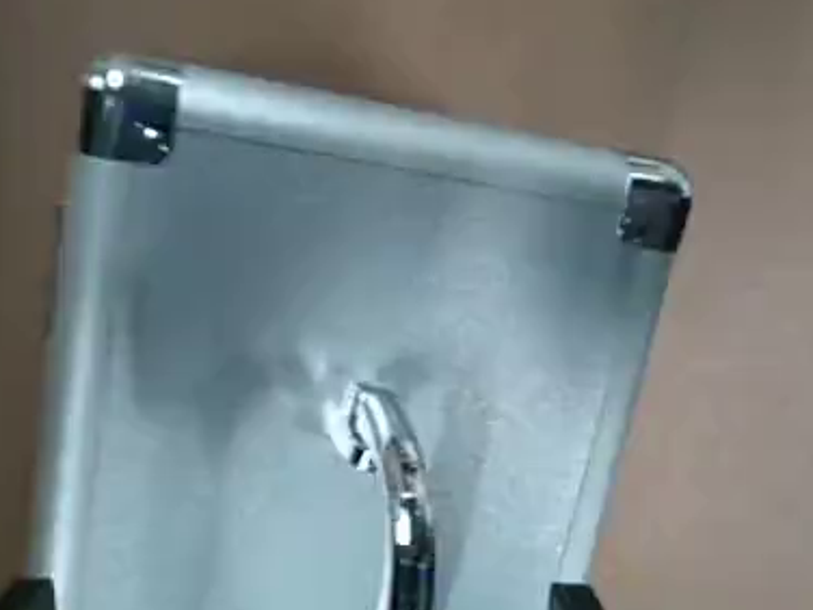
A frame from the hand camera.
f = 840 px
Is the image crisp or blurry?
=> Somewhat blurry
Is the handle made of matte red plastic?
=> No, it's shiny and silver-coloured
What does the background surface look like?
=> It's a plain brownish surface.
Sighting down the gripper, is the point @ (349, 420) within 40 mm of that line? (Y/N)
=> Y
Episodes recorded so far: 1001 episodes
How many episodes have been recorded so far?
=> 1001 episodes
